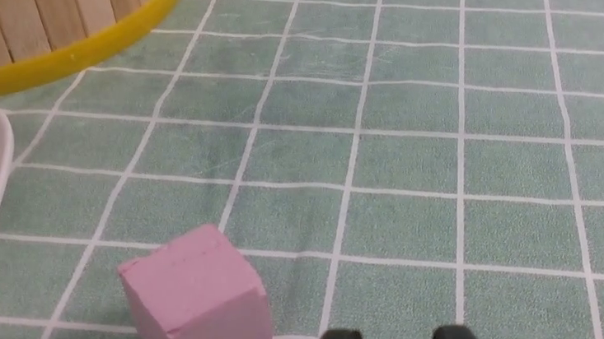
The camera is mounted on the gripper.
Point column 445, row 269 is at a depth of 288mm.
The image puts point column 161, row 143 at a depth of 359mm.
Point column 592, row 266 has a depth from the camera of 284mm.
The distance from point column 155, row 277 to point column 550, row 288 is 146mm.
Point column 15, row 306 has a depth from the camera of 288mm.
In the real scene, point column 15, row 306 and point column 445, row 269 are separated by 163mm, point to point.
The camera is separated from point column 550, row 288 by 277mm.
